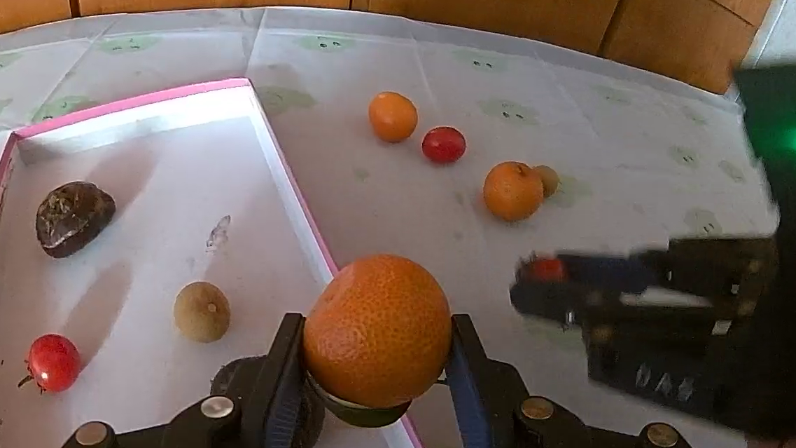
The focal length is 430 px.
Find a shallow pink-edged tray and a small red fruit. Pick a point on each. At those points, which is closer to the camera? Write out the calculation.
Shallow pink-edged tray: at (197, 176), depth ≈ 25.7 cm
Small red fruit: at (442, 144), depth ≈ 29.8 cm
Comparison: 25.7 < 29.8
Closer: shallow pink-edged tray
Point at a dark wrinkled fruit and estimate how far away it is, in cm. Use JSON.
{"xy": [76, 211], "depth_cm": 19.1}
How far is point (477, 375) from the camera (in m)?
0.085
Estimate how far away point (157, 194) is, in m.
0.242
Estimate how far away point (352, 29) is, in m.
0.449
